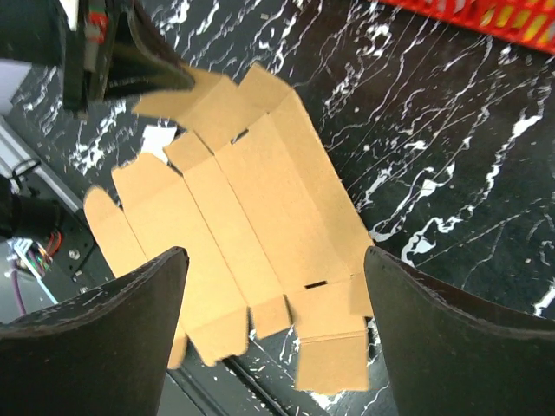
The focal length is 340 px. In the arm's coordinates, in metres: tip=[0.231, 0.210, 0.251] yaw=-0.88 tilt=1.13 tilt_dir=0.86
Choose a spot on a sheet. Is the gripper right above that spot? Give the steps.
Sheet: at (261, 200)
Spot straight below the gripper: (350, 275)
Error right in the image ≈ -0.085 m
Error up in the image ≈ 0.081 m
Image right, in the arm's axes = (cos(yaw), sin(yaw)) = (cos(-0.88), sin(-0.88)) = (0.637, -0.771)
Image up, in the arm's axes = (-sin(yaw), cos(yaw)) = (0.771, 0.637)
Move = error right × image right + error up × image up = -0.085 × (0.637, -0.771) + 0.081 × (0.771, 0.637) = (0.008, 0.117) m
Goal = tip + move = (0.231, 0.210) + (0.008, 0.117) = (0.239, 0.327) m
Length of the move = √(0.008² + 0.117²) = 0.117 m
Lined up (within 0.02 m)? 0.117 ≥ 0.02, so no
